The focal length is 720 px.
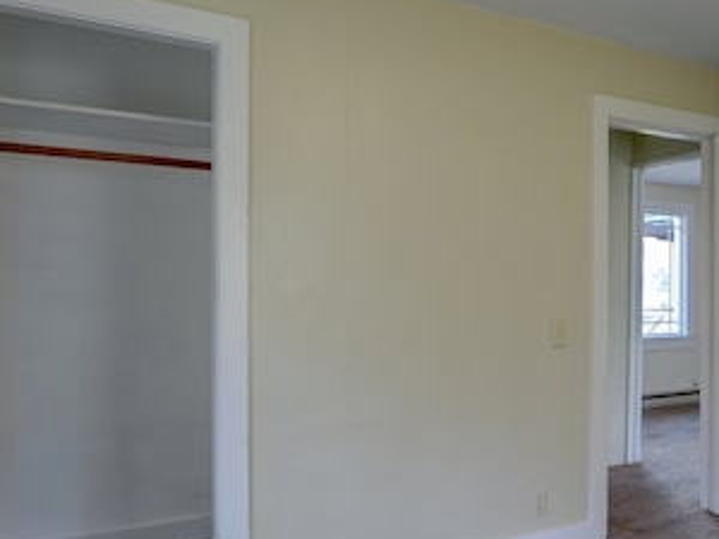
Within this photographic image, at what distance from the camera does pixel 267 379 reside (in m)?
2.72

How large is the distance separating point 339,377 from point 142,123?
153 cm

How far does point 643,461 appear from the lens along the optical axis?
4947 millimetres

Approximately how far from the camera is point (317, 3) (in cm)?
283

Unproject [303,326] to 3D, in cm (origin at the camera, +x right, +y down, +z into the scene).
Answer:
(-19, 22, 278)

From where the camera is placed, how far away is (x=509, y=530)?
3111mm

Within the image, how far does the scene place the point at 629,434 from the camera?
4893mm

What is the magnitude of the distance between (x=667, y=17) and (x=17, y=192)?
293cm

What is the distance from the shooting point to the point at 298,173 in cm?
277

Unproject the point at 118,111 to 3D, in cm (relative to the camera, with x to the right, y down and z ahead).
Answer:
(-106, -71, 354)

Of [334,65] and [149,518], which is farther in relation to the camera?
[149,518]

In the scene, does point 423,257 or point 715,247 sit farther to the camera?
point 715,247

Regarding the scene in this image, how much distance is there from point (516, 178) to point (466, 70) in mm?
512

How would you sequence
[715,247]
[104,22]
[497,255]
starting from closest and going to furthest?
[104,22] → [497,255] → [715,247]

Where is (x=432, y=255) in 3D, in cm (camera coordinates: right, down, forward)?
(32, -6, 301)

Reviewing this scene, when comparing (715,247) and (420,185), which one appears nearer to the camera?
(420,185)

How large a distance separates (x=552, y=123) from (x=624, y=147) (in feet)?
6.43

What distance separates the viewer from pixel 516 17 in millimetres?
3168

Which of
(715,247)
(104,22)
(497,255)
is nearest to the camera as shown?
(104,22)

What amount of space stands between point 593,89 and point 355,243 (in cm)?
144

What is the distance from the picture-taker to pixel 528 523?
3.15 metres

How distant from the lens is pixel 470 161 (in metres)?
3.08

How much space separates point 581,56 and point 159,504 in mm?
2930
